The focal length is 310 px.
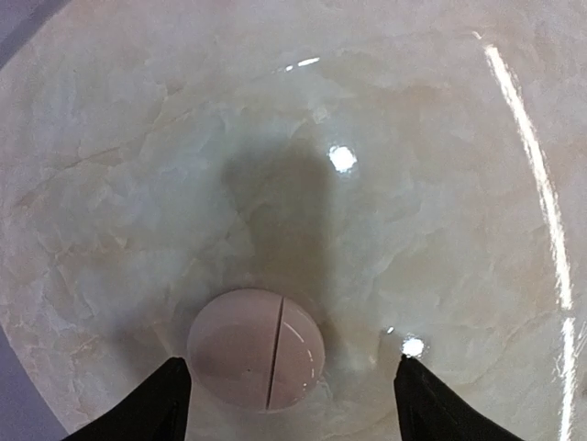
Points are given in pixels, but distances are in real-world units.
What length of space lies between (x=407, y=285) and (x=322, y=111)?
2.82 inches

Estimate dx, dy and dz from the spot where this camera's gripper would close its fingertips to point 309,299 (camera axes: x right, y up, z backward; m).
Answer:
(0.007, 0.021, -0.022)

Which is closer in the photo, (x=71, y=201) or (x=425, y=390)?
(x=425, y=390)

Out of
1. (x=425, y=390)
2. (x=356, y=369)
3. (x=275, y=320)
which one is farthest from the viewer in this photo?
(x=356, y=369)

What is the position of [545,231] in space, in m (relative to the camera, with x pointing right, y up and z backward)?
(0.111, -0.007, -0.105)

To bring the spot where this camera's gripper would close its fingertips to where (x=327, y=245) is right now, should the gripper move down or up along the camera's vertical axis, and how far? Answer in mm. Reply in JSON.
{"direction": "up", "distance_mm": 42}

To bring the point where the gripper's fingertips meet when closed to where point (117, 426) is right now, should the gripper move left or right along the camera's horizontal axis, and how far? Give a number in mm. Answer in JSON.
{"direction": "left", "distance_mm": 40}

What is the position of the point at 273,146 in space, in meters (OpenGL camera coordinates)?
(-0.006, 0.025, -0.109)

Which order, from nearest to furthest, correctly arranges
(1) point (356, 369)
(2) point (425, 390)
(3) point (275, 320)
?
(2) point (425, 390), (3) point (275, 320), (1) point (356, 369)

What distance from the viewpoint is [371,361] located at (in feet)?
0.38

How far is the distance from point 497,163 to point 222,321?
0.12 metres

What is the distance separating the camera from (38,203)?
11.8 cm

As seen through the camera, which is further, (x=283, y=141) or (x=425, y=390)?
(x=283, y=141)

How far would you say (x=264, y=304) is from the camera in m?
0.10

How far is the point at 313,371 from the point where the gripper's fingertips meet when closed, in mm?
8

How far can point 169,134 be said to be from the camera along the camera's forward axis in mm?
111

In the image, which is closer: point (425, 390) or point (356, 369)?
point (425, 390)

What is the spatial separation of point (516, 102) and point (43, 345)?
0.867ft

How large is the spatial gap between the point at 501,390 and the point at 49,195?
9.40 inches

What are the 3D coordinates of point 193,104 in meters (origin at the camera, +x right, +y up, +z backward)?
(-0.037, 0.042, -0.109)

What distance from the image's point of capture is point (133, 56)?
0.11 metres

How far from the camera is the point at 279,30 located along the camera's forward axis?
10.4 centimetres

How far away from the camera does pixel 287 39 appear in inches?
4.09

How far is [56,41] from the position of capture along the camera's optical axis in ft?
0.36

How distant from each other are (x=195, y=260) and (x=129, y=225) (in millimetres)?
32

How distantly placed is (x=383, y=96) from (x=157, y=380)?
11.8cm

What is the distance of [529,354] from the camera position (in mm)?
111
